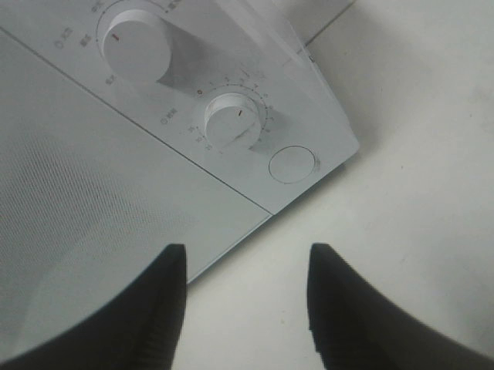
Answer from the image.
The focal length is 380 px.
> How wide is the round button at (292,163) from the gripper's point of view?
Probably around 3.5 centimetres.
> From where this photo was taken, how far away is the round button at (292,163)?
Close to 28.8 centimetres.
